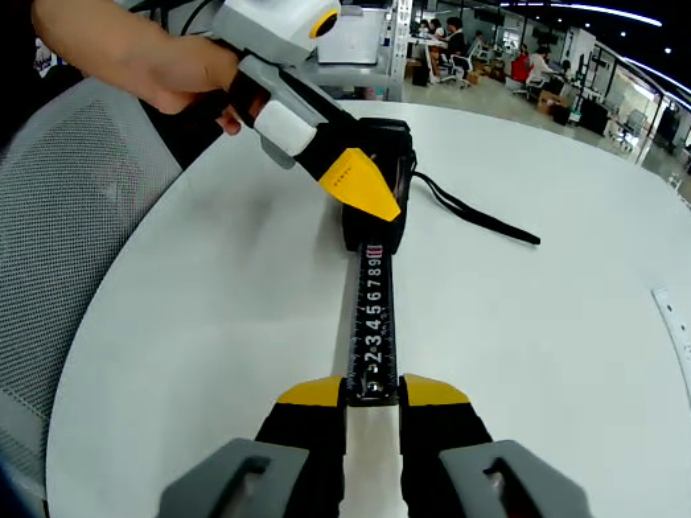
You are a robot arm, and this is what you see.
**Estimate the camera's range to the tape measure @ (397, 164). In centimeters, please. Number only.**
17.0

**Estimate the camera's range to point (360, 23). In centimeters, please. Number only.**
79.1

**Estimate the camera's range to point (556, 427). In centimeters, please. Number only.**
11.0

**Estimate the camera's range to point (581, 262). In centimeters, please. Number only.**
19.6

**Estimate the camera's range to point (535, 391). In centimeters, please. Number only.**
12.9

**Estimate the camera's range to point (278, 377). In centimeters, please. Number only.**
14.7

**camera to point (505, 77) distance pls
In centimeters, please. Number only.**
383.9

